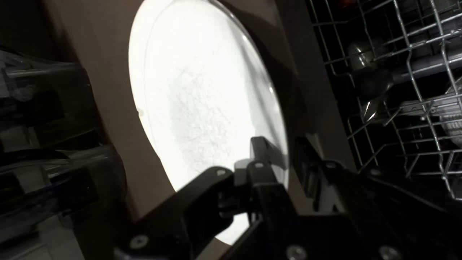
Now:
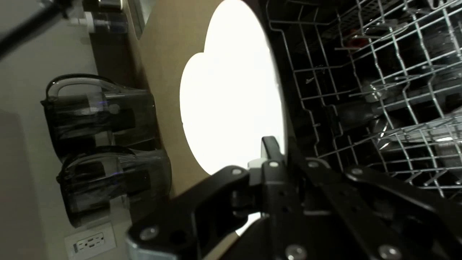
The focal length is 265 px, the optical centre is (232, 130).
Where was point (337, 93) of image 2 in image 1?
[345, 58]
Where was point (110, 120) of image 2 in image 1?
[22, 109]
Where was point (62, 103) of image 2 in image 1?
out of view
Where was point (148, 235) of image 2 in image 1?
on the gripper
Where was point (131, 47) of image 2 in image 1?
[44, 0]
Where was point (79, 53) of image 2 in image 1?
out of view
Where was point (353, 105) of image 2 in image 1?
[369, 72]
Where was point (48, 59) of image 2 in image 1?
out of view
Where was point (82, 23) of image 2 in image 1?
out of view
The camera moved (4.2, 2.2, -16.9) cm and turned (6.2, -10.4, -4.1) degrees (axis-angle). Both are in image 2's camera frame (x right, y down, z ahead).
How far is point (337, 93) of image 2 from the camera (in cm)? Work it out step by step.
Same point in image 1: (345, 58)
Lens distortion: small
Corrected for the turn = (345, 58) rotated by (-6.2, 10.4, 4.1) degrees = (408, 93)
Disparity in x = 408 − 337 = 71 px
Pixels from centre = 408 − 232 = 176 px
Depth = (focal length × move right − pixels from centre × move ahead) / disparity = (265 × 4.2 − 176 × (-16.9)) / 71 = (1113 − (-2974.4)) / 71 = 4087.4 / 71 = 57.6 cm
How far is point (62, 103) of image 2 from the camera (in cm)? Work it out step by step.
Same point in image 1: out of view, so can't triangulate
Estimated depth ≈ 65.2 cm
